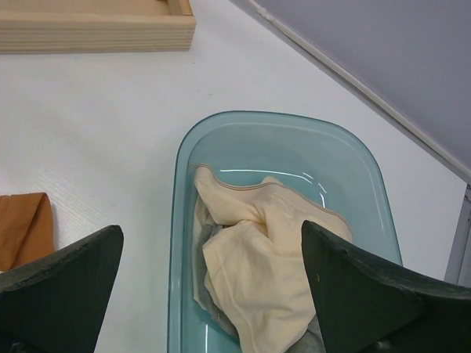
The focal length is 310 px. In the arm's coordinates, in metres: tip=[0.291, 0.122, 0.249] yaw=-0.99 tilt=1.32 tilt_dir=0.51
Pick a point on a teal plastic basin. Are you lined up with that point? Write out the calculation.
Teal plastic basin: pixel (313, 156)
Where the gripper would land if lowered straight down: (169, 279)
Gap right in the image ~ 0.177 m
Gap up in the image ~ 0.165 m
Image right, in the arm's axes = (cos(yaw), sin(yaw)) = (cos(-0.99), sin(-0.99)) = (0.549, -0.836)
Image up, in the arm's axes = (-sin(yaw), cos(yaw)) = (0.836, 0.549)
Move = gap right * image right + gap up * image up = 0.177 * (0.549, -0.836) + 0.165 * (0.836, 0.549) = (0.235, -0.057) m
New position = tip + move = (0.291, 0.122) + (0.235, -0.057) = (0.526, 0.065) m
Distance to move = sqrt(0.235**2 + (-0.057)**2) = 0.242 m
Lined up (within 0.02 m)? 0.242 >= 0.02, so no
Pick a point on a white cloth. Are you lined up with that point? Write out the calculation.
White cloth: pixel (255, 281)
Where the gripper would land if lowered straight down: (169, 279)
Gap right in the image ~ 0.081 m
Gap up in the image ~ -0.001 m
Image right, in the arm's axes = (cos(yaw), sin(yaw)) = (cos(-0.99), sin(-0.99)) = (0.549, -0.836)
Image up, in the arm's axes = (-sin(yaw), cos(yaw)) = (0.836, 0.549)
Move = gap right * image right + gap up * image up = 0.081 * (0.549, -0.836) + (-0.001) * (0.836, 0.549) = (0.044, -0.068) m
New position = tip + move = (0.291, 0.122) + (0.044, -0.068) = (0.335, 0.054) m
Distance to move = sqrt(0.044**2 + (-0.068)**2) = 0.081 m
Lined up (within 0.02 m)? 0.081 >= 0.02, so no
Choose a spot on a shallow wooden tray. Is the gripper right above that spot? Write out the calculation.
Shallow wooden tray: pixel (5, 27)
Where the gripper would land if lowered straight down: (169, 279)
Gap right in the image ~ -0.210 m
Gap up in the image ~ 0.281 m
Image right, in the arm's axes = (cos(yaw), sin(yaw)) = (cos(-0.99), sin(-0.99)) = (0.549, -0.836)
Image up, in the arm's axes = (-sin(yaw), cos(yaw)) = (0.836, 0.549)
Move = gap right * image right + gap up * image up = -0.210 * (0.549, -0.836) + 0.281 * (0.836, 0.549) = (0.120, 0.330) m
New position = tip + move = (0.291, 0.122) + (0.120, 0.330) = (0.411, 0.452) m
Distance to move = sqrt(0.120**2 + 0.330**2) = 0.351 m
Lined up (within 0.02 m)? 0.351 >= 0.02, so no
